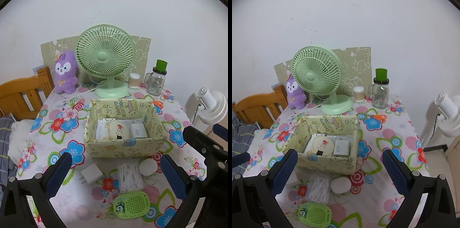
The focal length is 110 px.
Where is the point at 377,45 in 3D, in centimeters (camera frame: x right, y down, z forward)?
(17.0, -35.7, 46.1)

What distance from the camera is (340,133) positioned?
381 mm

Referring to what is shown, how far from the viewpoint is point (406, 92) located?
23.62 inches

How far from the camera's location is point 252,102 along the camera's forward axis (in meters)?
0.705

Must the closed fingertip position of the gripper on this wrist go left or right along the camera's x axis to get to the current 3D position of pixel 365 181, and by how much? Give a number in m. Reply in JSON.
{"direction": "right", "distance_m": 0.065}

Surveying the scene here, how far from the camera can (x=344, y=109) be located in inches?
20.93

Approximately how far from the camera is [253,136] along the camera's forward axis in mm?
705

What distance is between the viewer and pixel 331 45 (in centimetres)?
48.2

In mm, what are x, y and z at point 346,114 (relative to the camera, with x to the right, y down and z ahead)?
(0, 4, 513)

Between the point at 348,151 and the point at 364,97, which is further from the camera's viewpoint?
the point at 364,97

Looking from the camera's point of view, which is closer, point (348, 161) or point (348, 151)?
point (348, 161)

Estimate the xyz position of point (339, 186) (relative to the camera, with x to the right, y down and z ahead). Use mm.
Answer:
(-16, 193, 240)

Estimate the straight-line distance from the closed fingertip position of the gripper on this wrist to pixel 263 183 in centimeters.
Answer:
9.5

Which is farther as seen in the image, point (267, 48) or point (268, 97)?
point (268, 97)

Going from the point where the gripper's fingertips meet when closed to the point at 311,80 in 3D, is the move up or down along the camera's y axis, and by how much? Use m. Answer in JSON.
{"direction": "up", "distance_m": 0.172}

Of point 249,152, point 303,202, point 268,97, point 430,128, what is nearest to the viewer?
point 303,202

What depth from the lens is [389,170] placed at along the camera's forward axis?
9.0cm

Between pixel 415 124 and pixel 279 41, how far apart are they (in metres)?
1.128

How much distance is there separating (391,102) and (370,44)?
0.328 metres

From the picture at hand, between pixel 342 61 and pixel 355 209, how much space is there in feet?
2.061

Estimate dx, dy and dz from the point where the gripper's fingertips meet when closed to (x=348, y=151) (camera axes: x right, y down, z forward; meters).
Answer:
(0.014, 0.070, 0.184)

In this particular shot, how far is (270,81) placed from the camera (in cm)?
61.9

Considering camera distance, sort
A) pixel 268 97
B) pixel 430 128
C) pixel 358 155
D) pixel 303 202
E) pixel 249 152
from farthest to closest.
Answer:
pixel 430 128
pixel 268 97
pixel 249 152
pixel 358 155
pixel 303 202

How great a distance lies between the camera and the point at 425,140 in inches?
25.54

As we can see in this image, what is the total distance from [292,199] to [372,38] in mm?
737

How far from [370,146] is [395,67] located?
1.482 ft

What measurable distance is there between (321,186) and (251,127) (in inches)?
41.10
